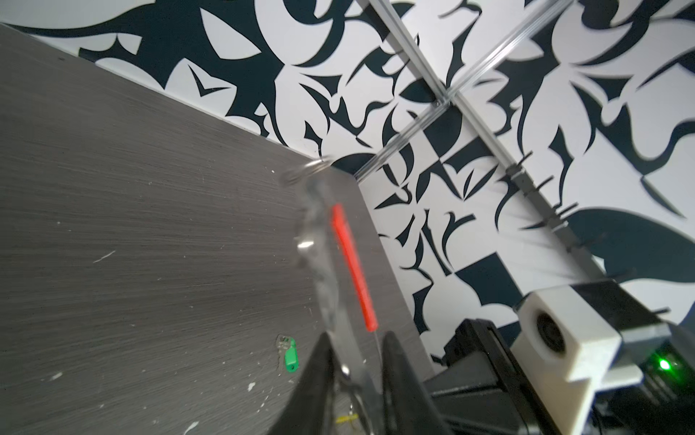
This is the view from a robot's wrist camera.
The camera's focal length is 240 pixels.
Which is the more distant of the surface at (320,70) and the surface at (460,389)? Answer: Of the surface at (320,70) and the surface at (460,389), the camera is farther from the surface at (320,70).
If I'm looking through this camera, how far away is the green plastic tag seen at (290,355), in inches? Answer: The green plastic tag seen at (290,355) appears at a camera distance of 15.7 in.
Find the distance between the surface at (217,302) and the camera. Report lengths in inches. Answer: Seen from the camera, the surface at (217,302) lies at a depth of 14.2 in.
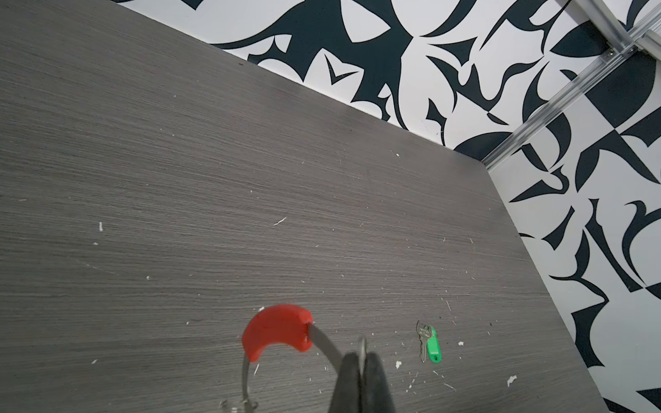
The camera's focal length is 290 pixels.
Which is the more distant of the surface at (538,304) and the surface at (258,287)? Answer: Of the surface at (538,304) and the surface at (258,287), the camera is farther from the surface at (538,304).
If I'm looking through this camera, how far away is the surface at (140,407), in inches? Answer: The surface at (140,407) appears at a camera distance of 9.9 in.
Find the distance between the surface at (398,83) and the camera. Report lengths in inches. Answer: Seen from the camera, the surface at (398,83) lies at a depth of 26.8 in.
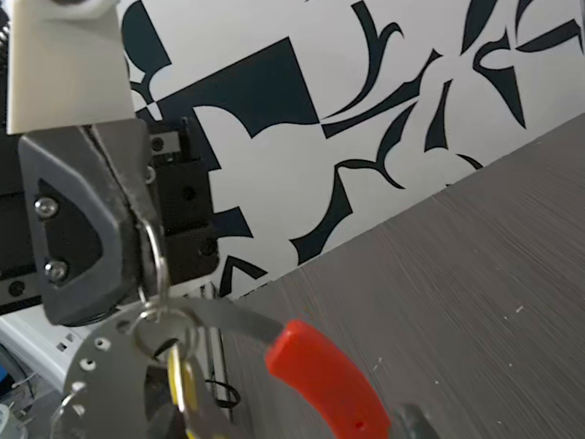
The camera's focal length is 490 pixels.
Which is the more distant of the surface at (28,416) and the surface at (459,169)? Answer: Of the surface at (28,416) and the surface at (459,169), the camera is farther from the surface at (459,169).
If I'm looking through this camera, how far away is the surface at (257,46), in inches? Answer: The surface at (257,46) appears at a camera distance of 26.2 in.
Find the distance between the surface at (418,44) and the camera. Report lengths in inches. Answer: Seen from the camera, the surface at (418,44) lies at a depth of 28.5 in.
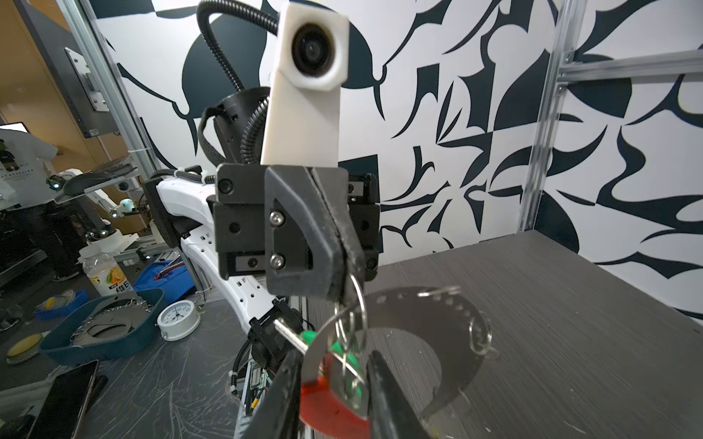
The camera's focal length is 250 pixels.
Which is the more distant of the surface at (281,174) and the surface at (272,363)? Answer: Of the surface at (281,174) and the surface at (272,363), the camera is farther from the surface at (272,363).
If I'm looking through this camera, how far away is the surface at (611,340), in inches? Answer: The surface at (611,340) appears at a camera distance of 17.4 in.
Find the distance between the surface at (104,226) and the camera. Report lengths in inches. Answer: Seen from the camera, the surface at (104,226) lies at a depth of 39.6 in.
